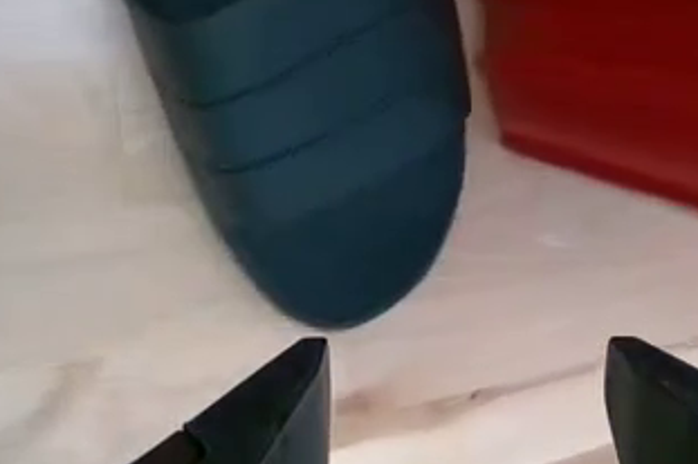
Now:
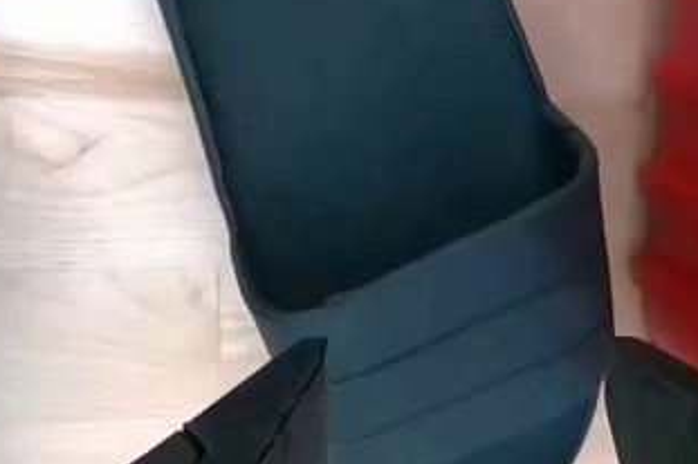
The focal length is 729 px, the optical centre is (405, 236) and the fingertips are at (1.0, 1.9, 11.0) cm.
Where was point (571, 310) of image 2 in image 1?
[427, 42]
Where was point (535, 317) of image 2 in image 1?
[391, 45]
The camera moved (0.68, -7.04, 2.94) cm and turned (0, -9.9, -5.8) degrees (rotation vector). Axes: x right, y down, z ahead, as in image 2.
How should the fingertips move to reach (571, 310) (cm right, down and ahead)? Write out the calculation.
Same point in image 1: (427, 42)
Lens distortion: small
Without the rotation = (427, 42) rotated by (0, 9.9, 5.8) degrees = (575, 47)
Disparity in y = 47 - 310 = -263 px
Pixels from centre = 47 - 236 = -189 px
Depth = (focal length * move down - pixels from centre * move ahead) / disparity = (729 * (-7.04) - (-189) * 2.94) / (-263) = (-5132.16 - (-555.66)) / (-263) = -4576.5 / (-263) = 17.4 cm
Right of the camera = (x - centre x) * depth / focal length = (571 - 405) * 17.4 / 729 = 4.0 cm
Down from the camera = (y - centre y) * depth / focal length = (310 - 236) * 17.4 / 729 = 1.8 cm
From the fingertips = (right, down, depth) - fingertips = (4.0, 1.8, 17.4) - (1.0, 1.9, 11.0) = (3.0, -0.1, 6.4) cm
Between the fingers? no
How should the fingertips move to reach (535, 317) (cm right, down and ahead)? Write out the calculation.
Same point in image 1: (391, 45)
Lens distortion: small
Without the rotation = (391, 45) rotated by (0, 9.9, 5.8) degrees = (537, 48)
Disparity in y = 48 - 317 = -269 px
Pixels from centre = 48 - 236 = -188 px
Depth = (focal length * move down - pixels from centre * move ahead) / disparity = (729 * (-7.04) - (-188) * 2.94) / (-269) = (-5132.16 - (-552.72)) / (-269) = -4579.44 / (-269) = 17.0 cm
Right of the camera = (x - centre x) * depth / focal length = (535 - 405) * 17.0 / 729 = 3.0 cm
Down from the camera = (y - centre y) * depth / focal length = (317 - 236) * 17.0 / 729 = 1.9 cm
From the fingertips = (right, down, depth) - fingertips = (3.0, 1.9, 17.0) - (1.0, 1.9, 11.0) = (2.0, 0.0, 6.0) cm
Between the fingers? no
